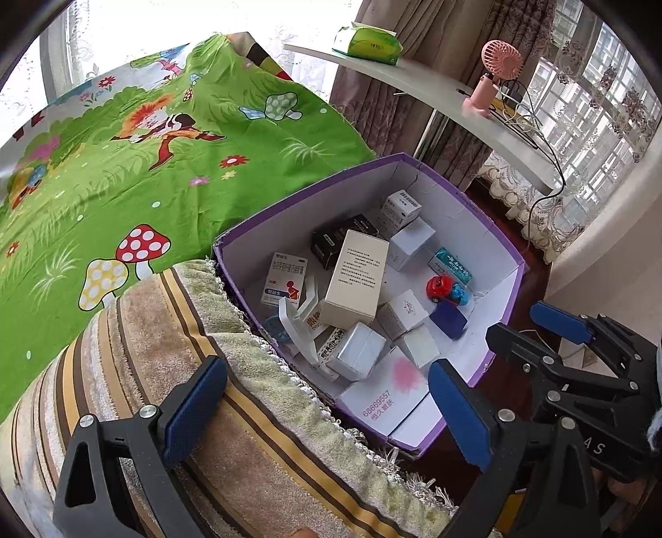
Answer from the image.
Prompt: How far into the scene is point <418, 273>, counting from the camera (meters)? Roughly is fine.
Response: about 0.37 m

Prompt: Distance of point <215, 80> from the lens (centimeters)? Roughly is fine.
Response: about 30 cm

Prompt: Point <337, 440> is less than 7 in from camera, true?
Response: yes

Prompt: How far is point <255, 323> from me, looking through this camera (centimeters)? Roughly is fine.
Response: about 17 cm

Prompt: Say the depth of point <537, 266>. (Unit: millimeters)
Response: about 1179 mm

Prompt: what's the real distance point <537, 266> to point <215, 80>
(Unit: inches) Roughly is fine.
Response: about 69 in

